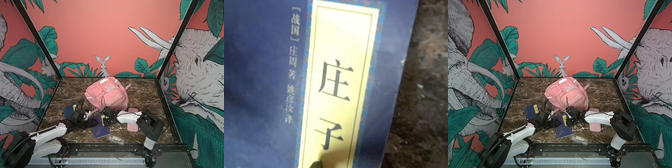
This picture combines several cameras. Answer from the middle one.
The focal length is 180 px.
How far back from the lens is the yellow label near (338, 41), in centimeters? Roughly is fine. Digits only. 8
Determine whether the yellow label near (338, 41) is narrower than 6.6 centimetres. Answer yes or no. yes
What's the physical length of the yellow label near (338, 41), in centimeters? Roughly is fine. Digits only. 7
